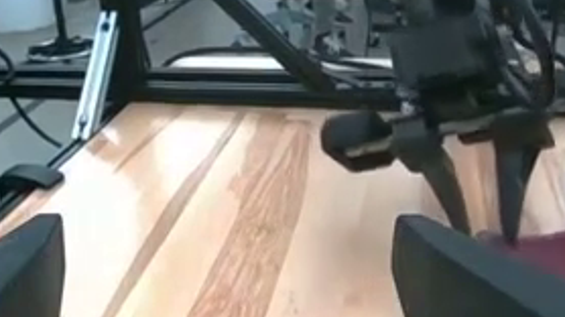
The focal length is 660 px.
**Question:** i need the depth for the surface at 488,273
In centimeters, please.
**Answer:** About 8.8 centimeters.

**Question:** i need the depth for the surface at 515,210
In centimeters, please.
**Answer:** About 45.0 centimeters.

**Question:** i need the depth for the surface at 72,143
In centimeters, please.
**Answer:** About 63.7 centimeters.

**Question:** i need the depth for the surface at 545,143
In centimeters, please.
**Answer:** About 44.7 centimeters.

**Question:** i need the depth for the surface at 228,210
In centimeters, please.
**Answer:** About 52.1 centimeters.

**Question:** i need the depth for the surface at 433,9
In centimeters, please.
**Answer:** About 43.3 centimeters.

